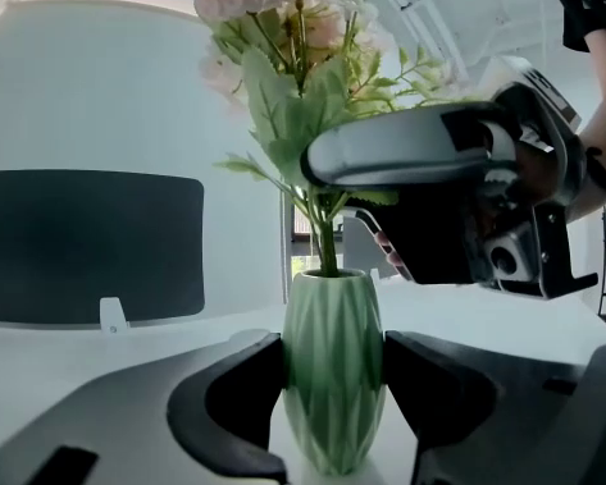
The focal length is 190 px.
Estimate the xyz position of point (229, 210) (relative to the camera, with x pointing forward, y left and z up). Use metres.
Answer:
(0.518, 0.200, 0.086)

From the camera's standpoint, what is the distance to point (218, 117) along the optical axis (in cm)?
49.5

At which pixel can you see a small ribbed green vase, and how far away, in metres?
(333,375), 0.068 metres

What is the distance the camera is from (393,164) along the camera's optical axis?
64mm

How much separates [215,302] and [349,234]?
0.40 meters

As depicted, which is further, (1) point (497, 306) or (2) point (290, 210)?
(2) point (290, 210)

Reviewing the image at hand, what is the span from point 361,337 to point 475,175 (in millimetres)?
87

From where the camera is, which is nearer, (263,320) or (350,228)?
(263,320)

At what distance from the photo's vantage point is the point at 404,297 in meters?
0.43

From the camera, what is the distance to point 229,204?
0.52 meters

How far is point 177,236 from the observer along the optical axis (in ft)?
0.99

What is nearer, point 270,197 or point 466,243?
point 466,243

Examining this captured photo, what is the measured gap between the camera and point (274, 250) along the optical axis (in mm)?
595

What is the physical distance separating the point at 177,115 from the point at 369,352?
0.64m

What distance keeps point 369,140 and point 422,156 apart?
21mm

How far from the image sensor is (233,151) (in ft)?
1.72

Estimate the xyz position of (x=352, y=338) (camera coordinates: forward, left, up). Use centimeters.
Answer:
(7.1, -1.9, -3.9)

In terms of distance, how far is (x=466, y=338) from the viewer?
19.8 cm
